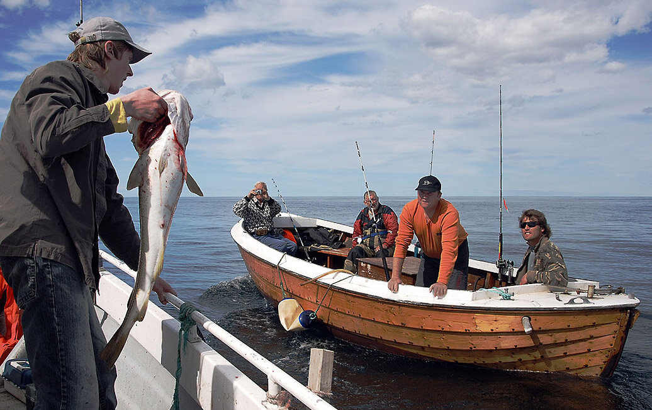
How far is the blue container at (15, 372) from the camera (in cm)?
289.5
